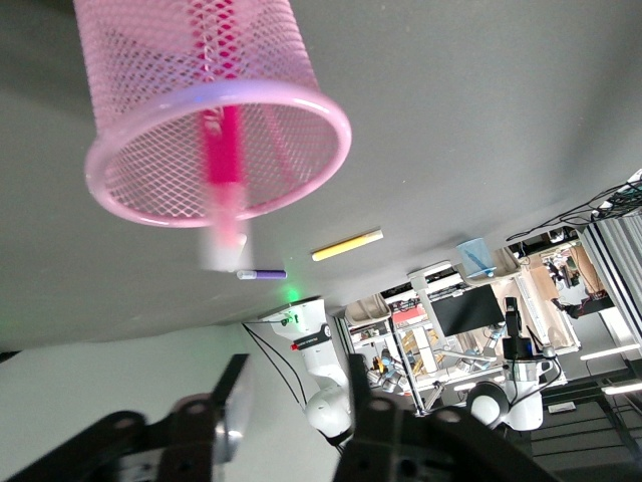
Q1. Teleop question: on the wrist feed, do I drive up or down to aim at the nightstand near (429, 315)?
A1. I don't see a nightstand.

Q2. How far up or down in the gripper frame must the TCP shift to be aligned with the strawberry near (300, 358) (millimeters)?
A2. I can't spot any strawberry.

Q3. Locate a marker with one point.
A3. (223, 152)

Q4. Robot, how far are your fingertips from the cup near (140, 85) (millimeters)?
A4. 127 mm

